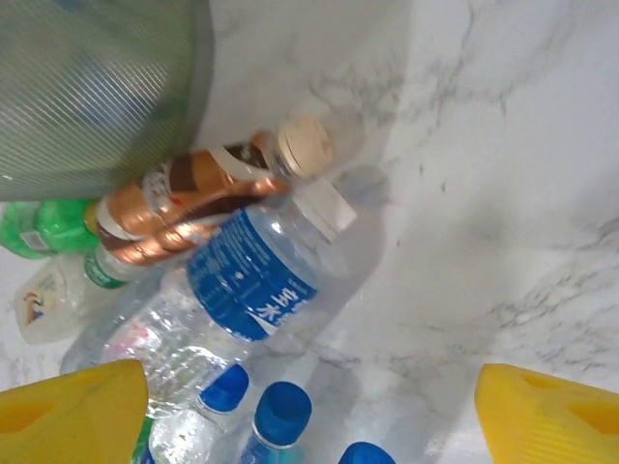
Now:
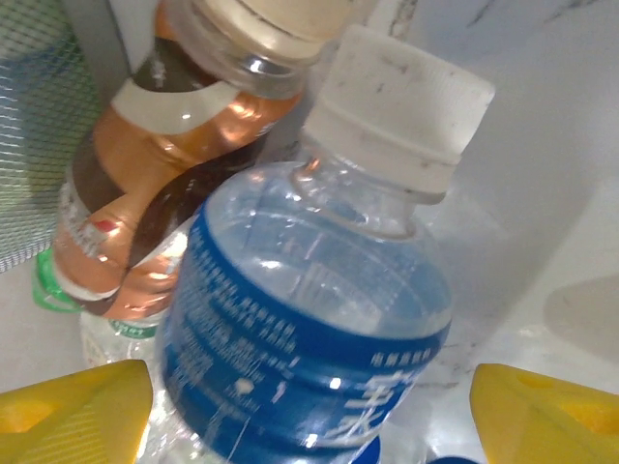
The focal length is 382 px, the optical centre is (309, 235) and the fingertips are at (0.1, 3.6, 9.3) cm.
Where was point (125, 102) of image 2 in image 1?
[220, 157]
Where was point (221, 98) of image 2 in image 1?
[265, 175]
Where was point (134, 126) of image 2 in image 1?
[221, 168]
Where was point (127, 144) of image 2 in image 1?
[212, 173]
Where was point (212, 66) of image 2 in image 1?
[268, 163]
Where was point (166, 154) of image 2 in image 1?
[228, 185]
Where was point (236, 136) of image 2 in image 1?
[259, 191]
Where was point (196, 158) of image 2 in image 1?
[239, 192]
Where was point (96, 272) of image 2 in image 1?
[144, 222]
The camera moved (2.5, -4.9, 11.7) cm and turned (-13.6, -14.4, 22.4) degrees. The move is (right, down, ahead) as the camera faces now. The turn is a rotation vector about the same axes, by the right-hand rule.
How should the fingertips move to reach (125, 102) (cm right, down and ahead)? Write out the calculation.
In image 1: (220, 157)
Lens distortion: small
Corrected for the turn = (220, 157) rotated by (13.6, 14.4, -22.4) degrees = (271, 86)
Parallax in x = 271 - 125 = 146 px
Pixels from centre = 271 - 309 = -38 px
Depth = (focal length × move right - pixels from centre × move ahead) / parallax = (382 × 2.5 - (-38) × 11.7) / 146 = (955 - (-444.6)) / 146 = 1399.6 / 146 = 9.6 cm
Right of the camera = (x - centre x) × depth / focal length = (125 - 309) × 9.6 / 382 = -4.6 cm
Down from the camera = (y - centre y) × depth / focal length = (102 - 235) × 9.6 / 382 = -3.3 cm
From the fingertips = (right, down, depth) - fingertips = (-4.6, -3.3, 9.6) - (0.1, 3.6, 9.3) = (-4.7, -6.9, 0.3) cm
Between the fingers? no
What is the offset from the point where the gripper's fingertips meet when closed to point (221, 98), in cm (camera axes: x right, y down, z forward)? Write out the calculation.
In image 1: (265, 175)
Lens distortion: small
Corrected for the turn = (265, 175) rotated by (13.6, 14.4, -22.4) degrees = (320, 83)
Parallax in x = 320 - 221 = 99 px
Pixels from centre = 320 - 309 = 11 px
Depth = (focal length × move right - pixels from centre × move ahead) / parallax = (382 × 2.5 - 11 × 11.7) / 99 = (955 - 128.7) / 99 = 826.3 / 99 = 8.3 cm
Right of the camera = (x - centre x) × depth / focal length = (221 - 309) × 8.3 / 382 = -1.9 cm
Down from the camera = (y - centre y) × depth / focal length = (98 - 235) × 8.3 / 382 = -3.0 cm
From the fingertips = (right, down, depth) - fingertips = (-1.9, -3.0, 8.3) - (0.1, 3.6, 9.3) = (-2.0, -6.6, -1.0) cm
Between the fingers? no
